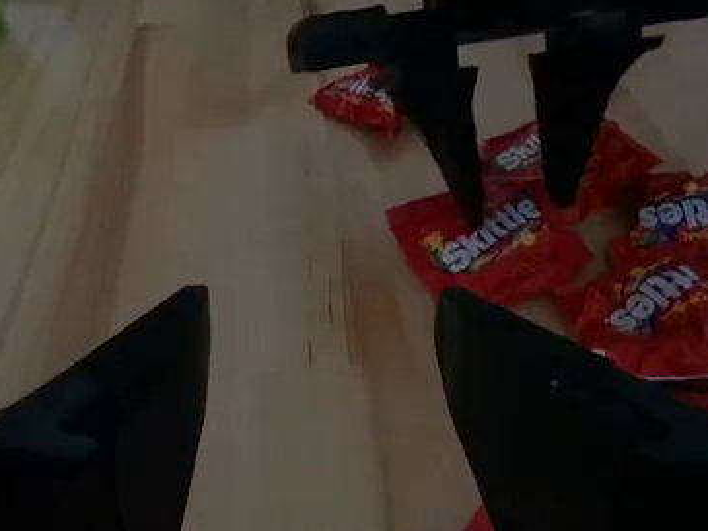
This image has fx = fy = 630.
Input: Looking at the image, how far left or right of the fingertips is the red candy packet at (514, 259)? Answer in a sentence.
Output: Seen from the wrist camera, the red candy packet at (514, 259) is offset from the fingertips by 94 millimetres to the right.
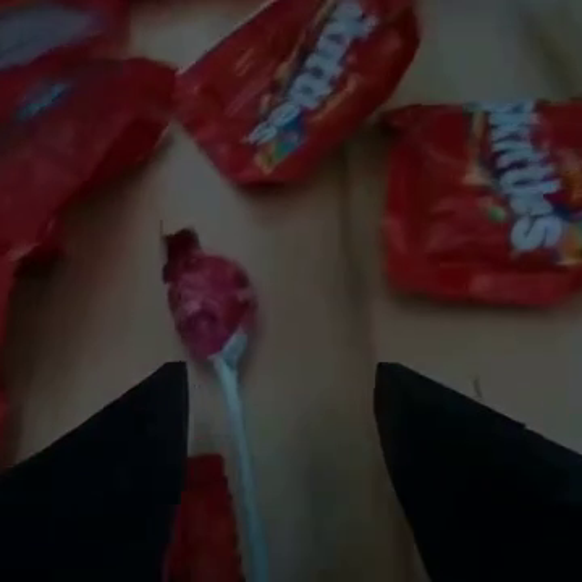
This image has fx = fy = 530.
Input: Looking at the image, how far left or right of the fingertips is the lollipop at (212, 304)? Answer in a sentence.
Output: Seen from the wrist camera, the lollipop at (212, 304) is offset from the fingertips by 16 millimetres to the left.
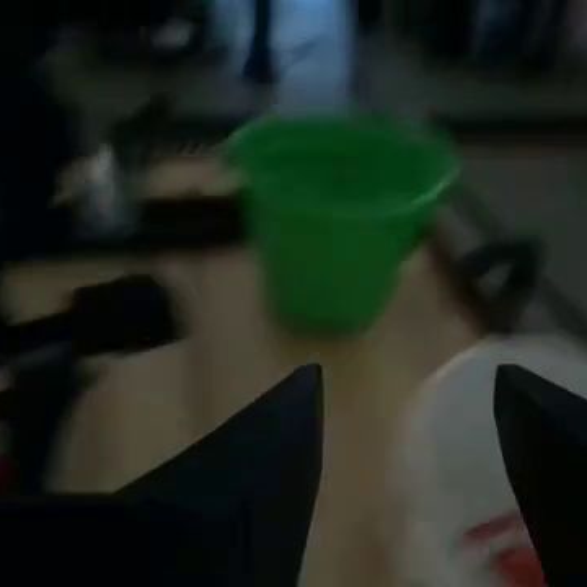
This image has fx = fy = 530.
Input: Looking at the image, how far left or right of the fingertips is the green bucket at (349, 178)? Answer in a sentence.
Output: Seen from the wrist camera, the green bucket at (349, 178) is offset from the fingertips by 23 millimetres to the left.
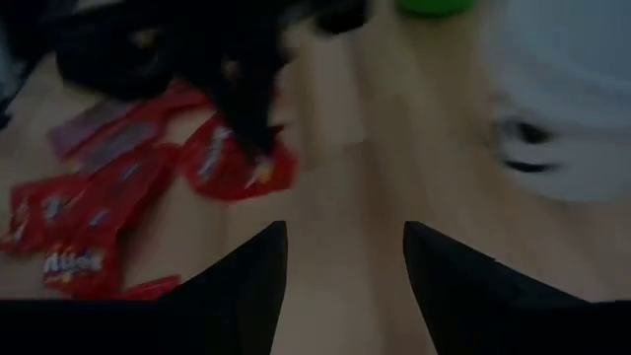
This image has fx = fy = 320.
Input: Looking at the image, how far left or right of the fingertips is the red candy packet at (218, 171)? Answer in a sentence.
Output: Seen from the wrist camera, the red candy packet at (218, 171) is offset from the fingertips by 103 millimetres to the left.
